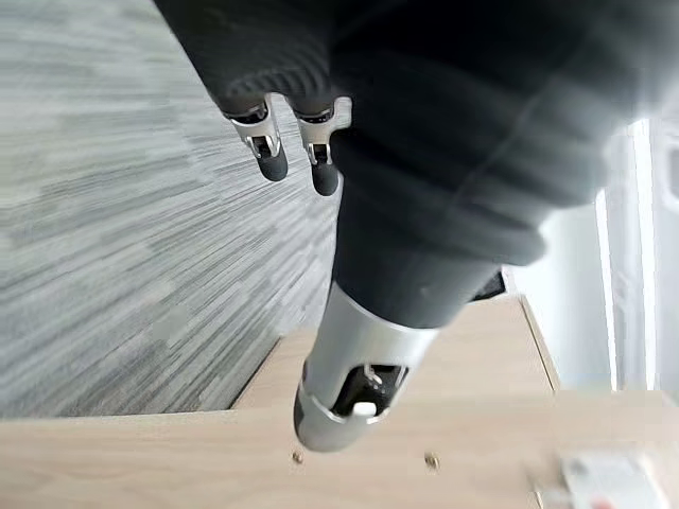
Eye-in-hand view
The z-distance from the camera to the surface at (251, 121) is 153mm.
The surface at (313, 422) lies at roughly 86mm from the camera.
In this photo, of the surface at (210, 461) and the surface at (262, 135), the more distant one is the surface at (210, 461).
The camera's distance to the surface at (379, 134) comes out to 53mm.
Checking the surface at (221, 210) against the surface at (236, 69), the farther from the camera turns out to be the surface at (221, 210).
